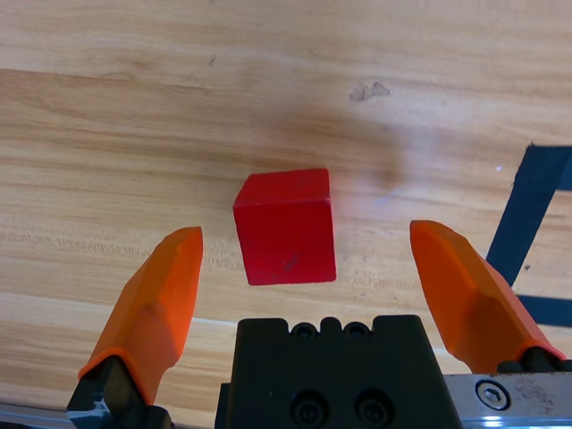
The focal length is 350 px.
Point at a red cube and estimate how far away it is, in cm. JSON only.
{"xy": [286, 226], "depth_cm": 14.4}
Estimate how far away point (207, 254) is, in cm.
20.2
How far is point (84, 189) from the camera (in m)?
0.191
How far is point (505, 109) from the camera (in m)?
0.155
